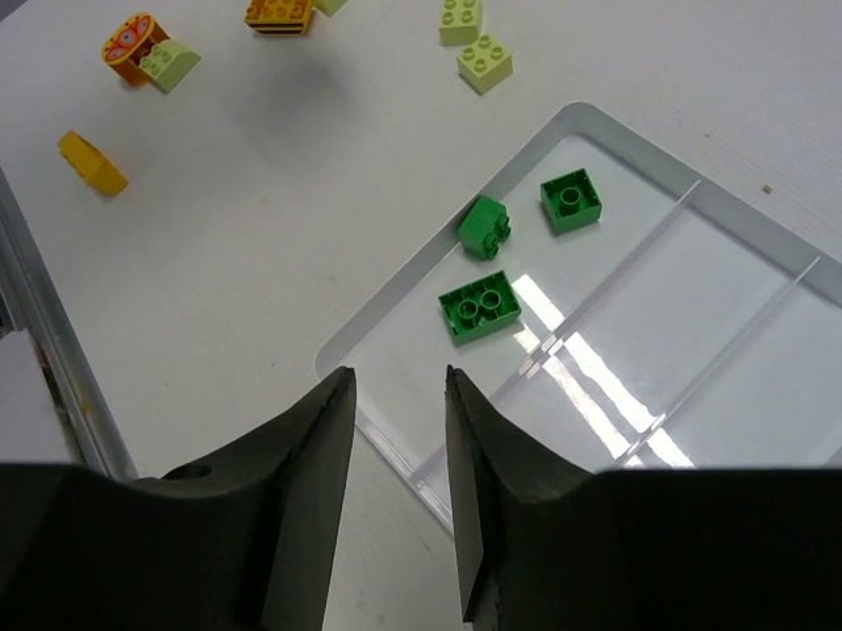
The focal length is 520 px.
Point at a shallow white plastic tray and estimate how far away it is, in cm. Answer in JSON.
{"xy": [676, 335], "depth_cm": 32.8}
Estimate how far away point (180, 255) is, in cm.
44.1
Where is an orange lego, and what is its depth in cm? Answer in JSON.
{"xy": [133, 40], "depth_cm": 48.9}
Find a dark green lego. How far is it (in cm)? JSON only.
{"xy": [571, 200], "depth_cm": 35.9}
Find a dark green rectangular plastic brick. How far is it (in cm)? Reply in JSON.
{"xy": [480, 308], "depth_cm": 34.5}
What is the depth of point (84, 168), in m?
0.455
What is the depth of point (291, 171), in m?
0.439
